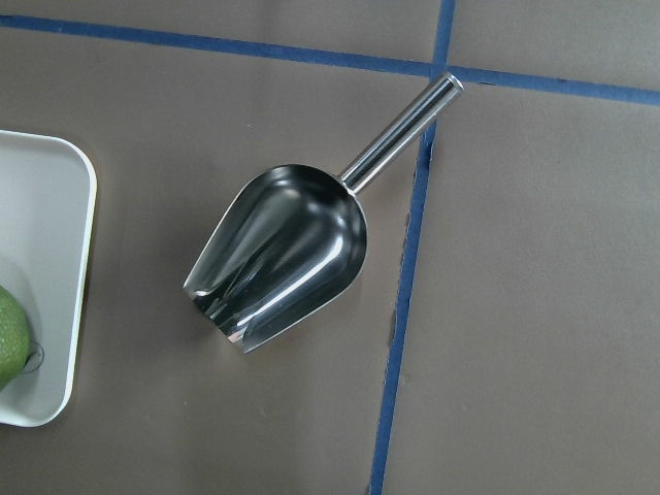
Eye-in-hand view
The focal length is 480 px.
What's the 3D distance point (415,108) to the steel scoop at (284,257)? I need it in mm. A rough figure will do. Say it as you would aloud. One hundred thirty-two millimetres
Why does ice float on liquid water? Ice is less dense than liquid water, because water expands when it freezes.
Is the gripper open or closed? Can't tell; no gripper is visible
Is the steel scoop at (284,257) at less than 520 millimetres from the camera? Yes
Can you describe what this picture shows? A shiny metal scoop lies on a grey-brown surface marked with blue lines, with part of a white tray holding a green object at the left edge.
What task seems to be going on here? Unclear; possibly picking up the scoop
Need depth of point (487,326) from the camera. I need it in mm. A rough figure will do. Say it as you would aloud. Three hundred fifty-four millimetres
